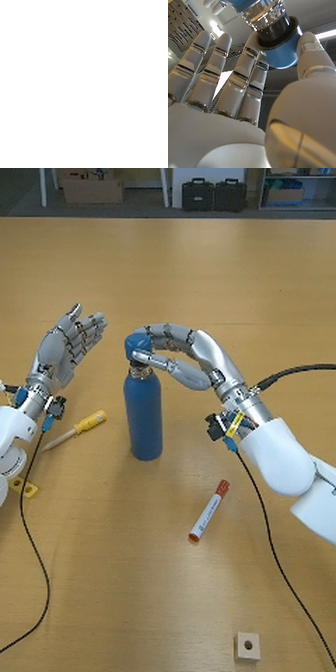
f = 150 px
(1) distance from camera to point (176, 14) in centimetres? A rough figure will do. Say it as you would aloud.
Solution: four hundred eighty-five centimetres
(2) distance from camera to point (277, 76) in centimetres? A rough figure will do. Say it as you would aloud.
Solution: three hundred eight centimetres
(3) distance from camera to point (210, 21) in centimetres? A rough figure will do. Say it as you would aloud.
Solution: four hundred sixty-one centimetres
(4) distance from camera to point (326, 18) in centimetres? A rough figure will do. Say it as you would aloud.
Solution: three hundred fifty-eight centimetres
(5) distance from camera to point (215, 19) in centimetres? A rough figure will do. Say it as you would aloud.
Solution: four hundred fifty centimetres
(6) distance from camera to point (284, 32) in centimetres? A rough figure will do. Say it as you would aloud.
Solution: thirteen centimetres
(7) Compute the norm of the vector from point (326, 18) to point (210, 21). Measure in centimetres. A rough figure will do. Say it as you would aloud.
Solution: three hundred twenty-three centimetres
